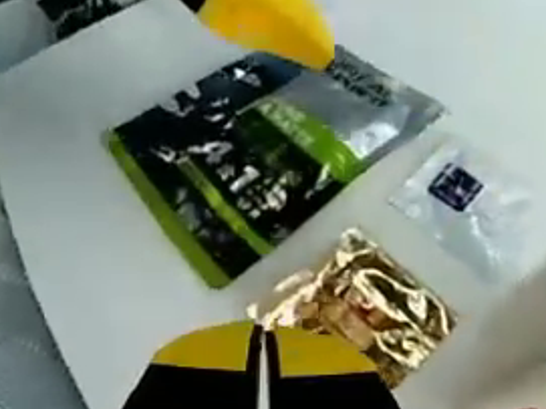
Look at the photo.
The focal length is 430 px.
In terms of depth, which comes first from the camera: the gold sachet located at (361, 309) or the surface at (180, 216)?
gold sachet located at (361, 309)
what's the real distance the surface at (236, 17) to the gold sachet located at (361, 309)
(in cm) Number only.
12.1
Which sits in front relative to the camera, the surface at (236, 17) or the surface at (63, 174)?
surface at (236, 17)
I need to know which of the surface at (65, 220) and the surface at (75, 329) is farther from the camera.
surface at (65, 220)
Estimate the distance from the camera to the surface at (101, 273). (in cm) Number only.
18.4
